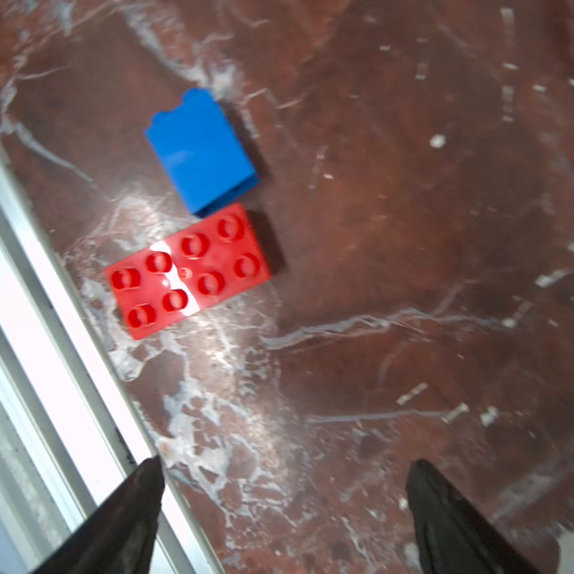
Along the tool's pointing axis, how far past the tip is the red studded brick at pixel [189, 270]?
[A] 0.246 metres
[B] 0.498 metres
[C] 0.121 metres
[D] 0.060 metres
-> D
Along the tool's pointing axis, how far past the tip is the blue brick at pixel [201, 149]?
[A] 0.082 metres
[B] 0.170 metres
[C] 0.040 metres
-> A
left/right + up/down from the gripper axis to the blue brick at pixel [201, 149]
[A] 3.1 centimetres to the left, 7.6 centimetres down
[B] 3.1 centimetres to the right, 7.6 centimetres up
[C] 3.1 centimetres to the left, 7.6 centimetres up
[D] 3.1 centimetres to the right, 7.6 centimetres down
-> C
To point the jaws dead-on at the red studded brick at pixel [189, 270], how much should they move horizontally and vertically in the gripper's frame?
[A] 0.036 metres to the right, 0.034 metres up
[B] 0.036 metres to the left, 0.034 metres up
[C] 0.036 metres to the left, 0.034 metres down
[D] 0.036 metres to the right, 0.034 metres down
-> B
